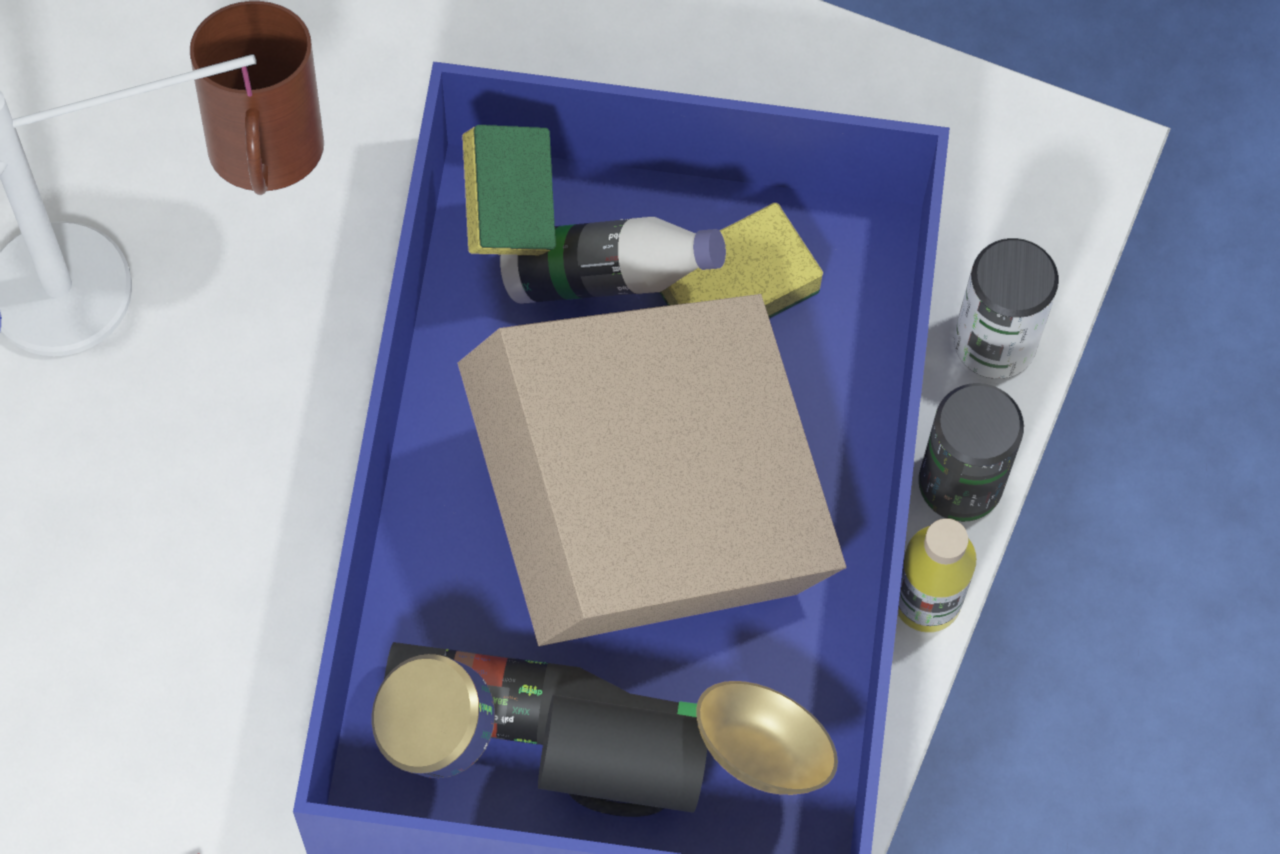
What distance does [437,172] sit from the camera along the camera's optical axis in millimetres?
2346

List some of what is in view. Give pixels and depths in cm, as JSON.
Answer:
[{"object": "bottle", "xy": [936, 576], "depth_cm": 214.9}]

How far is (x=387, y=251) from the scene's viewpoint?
7.737 feet

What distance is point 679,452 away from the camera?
2.153 meters

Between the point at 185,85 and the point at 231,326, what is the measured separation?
0.220 m

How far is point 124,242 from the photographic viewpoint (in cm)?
235.7

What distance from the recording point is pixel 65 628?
7.323ft

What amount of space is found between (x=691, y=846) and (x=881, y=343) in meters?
0.432

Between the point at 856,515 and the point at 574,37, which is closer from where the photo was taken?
the point at 856,515

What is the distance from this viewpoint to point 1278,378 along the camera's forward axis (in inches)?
118.44

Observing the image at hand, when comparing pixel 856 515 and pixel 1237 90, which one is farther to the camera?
pixel 1237 90

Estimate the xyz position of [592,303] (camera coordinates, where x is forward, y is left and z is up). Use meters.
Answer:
(2.340, 0.037, 0.097)

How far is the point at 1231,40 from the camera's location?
316.0cm

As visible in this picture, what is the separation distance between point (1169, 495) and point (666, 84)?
814 mm

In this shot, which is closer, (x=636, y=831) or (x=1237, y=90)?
(x=636, y=831)

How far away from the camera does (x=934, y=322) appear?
2.343 metres

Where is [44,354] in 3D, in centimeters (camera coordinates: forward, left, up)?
(231.3, 46.3, 5.6)

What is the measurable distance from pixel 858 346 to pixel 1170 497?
732 mm
